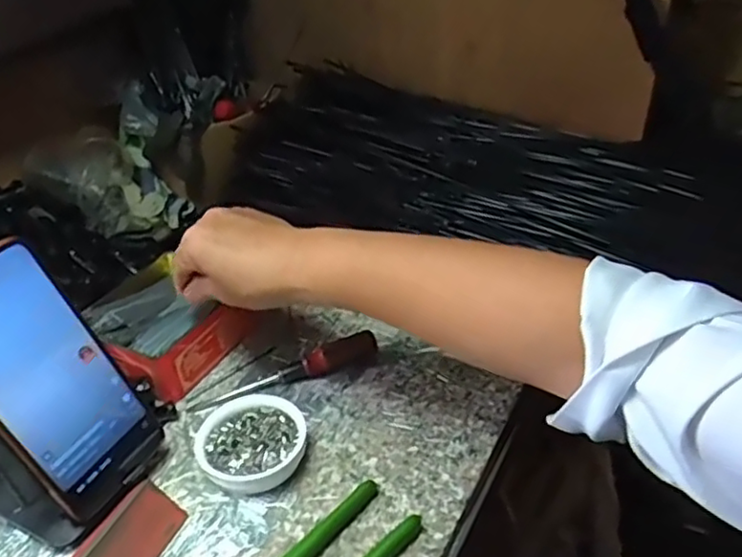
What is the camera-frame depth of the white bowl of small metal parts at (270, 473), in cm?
44.1
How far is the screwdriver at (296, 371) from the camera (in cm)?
50.3
